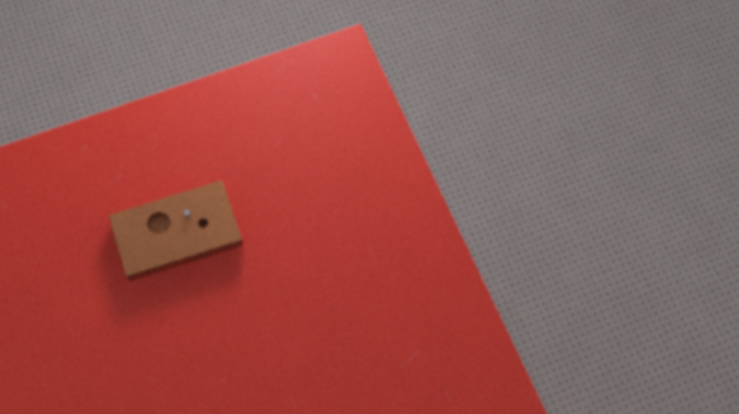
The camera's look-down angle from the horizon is 68°.
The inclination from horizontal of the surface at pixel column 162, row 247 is 0°.
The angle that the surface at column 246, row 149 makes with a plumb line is 90°.
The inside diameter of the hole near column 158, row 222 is 1.0 inches.
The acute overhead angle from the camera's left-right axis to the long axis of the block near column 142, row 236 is 20°.
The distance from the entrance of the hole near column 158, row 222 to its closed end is 0.6 inches.
